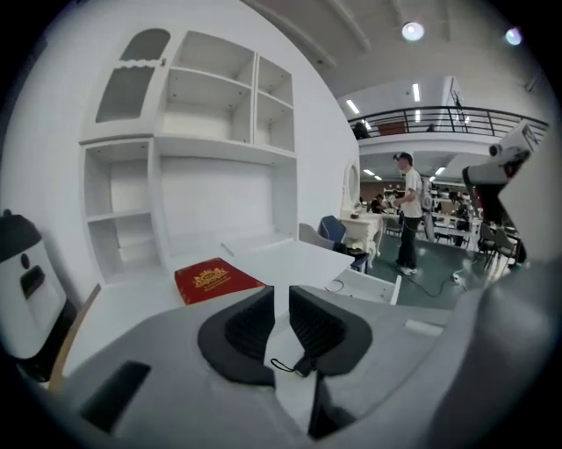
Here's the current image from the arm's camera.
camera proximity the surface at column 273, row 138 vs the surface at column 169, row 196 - the surface at column 169, row 196
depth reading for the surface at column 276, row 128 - 80 centimetres
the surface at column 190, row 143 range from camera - 43 centimetres
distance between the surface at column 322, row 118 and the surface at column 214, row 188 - 147 centimetres
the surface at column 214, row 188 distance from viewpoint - 70 centimetres
